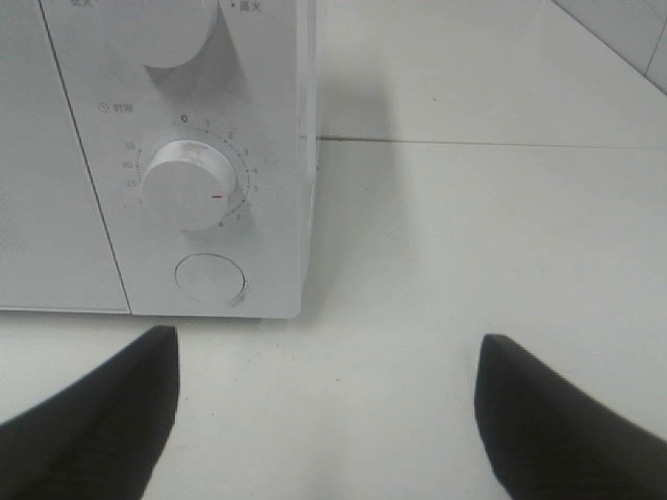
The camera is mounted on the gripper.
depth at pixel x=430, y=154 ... 49 centimetres
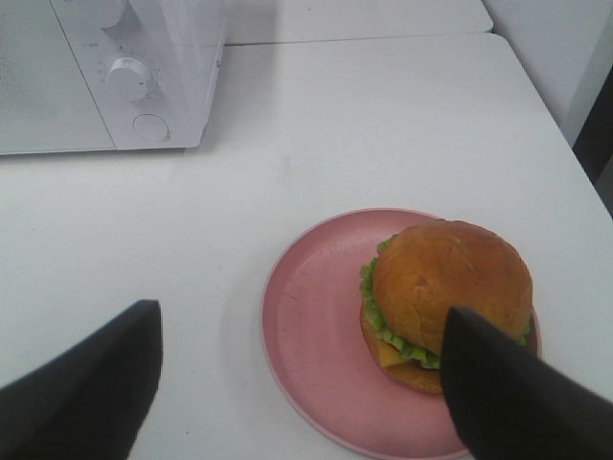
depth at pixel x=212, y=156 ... 55 centimetres
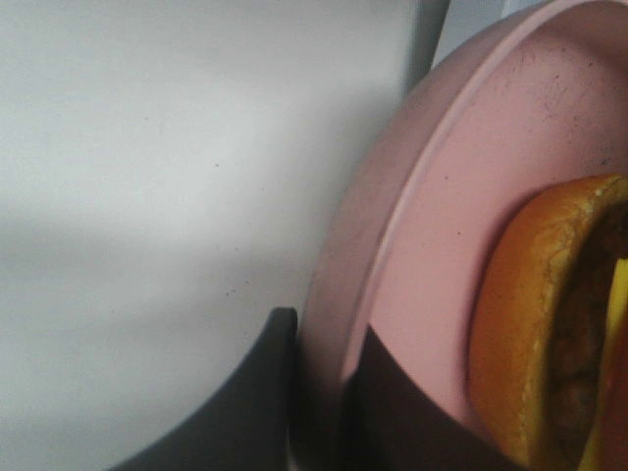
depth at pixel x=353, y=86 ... 21 centimetres
